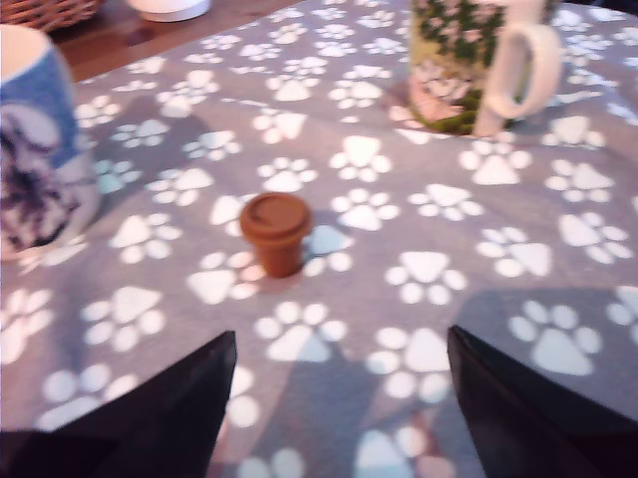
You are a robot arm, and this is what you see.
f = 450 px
Figure out the length of the capsule. [inches]
I'd put the capsule at 1.4 in.
How broad is the capsule (inches)?
1.0 in, roughly.
